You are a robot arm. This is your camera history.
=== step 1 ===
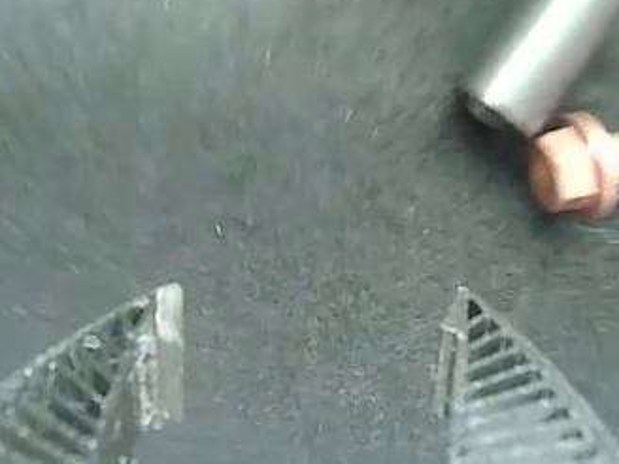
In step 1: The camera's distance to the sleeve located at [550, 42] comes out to 5.9 in.
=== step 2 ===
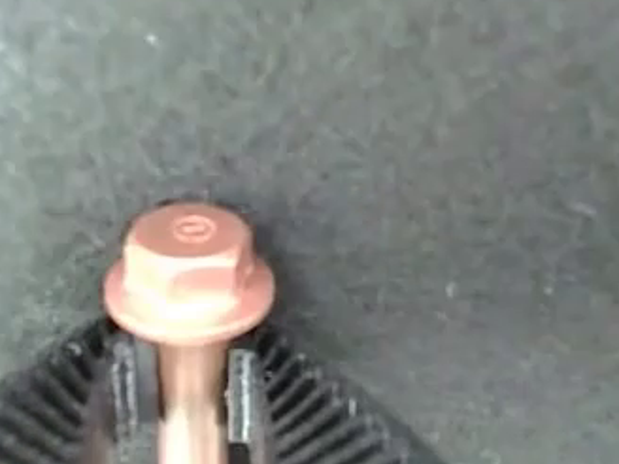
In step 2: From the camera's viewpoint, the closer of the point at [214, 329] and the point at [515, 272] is the point at [214, 329].
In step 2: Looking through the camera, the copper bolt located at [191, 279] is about 4.3 in away.
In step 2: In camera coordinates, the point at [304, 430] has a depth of 3.9 in.
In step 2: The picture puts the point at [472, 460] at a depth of 6.1 in.
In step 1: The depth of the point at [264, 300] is 6.6 in.
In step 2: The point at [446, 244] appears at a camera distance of 5.2 in.
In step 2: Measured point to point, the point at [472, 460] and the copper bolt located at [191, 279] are 2.8 in apart.
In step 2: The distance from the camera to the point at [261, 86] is 4.7 in.
